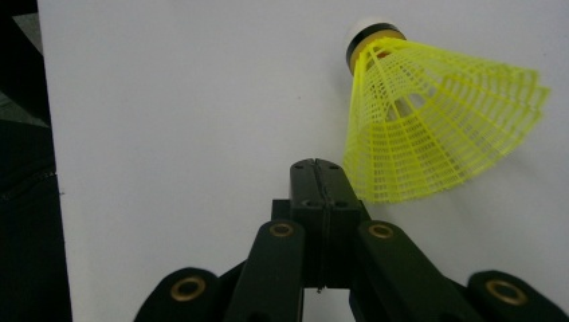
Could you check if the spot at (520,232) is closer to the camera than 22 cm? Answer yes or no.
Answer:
yes
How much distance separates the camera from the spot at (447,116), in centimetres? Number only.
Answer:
12.1
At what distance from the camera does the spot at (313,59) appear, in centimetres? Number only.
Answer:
15.4
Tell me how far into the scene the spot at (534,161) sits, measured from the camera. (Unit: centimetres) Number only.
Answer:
11.8
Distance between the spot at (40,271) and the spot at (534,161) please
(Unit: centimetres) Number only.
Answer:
26.1
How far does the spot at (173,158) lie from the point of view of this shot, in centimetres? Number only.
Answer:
14.6
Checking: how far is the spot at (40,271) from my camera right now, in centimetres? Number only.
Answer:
17.2
